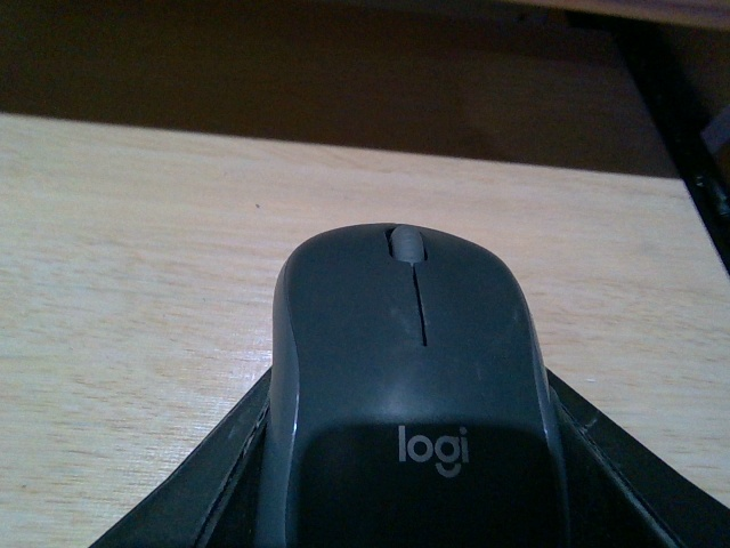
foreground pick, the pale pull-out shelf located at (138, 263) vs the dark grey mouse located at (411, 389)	The dark grey mouse.
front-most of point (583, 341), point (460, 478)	Point (460, 478).
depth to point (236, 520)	0.068 m.
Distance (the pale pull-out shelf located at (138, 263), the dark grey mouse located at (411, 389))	0.098 m.
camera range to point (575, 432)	0.078 m.
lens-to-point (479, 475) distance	0.071 m.
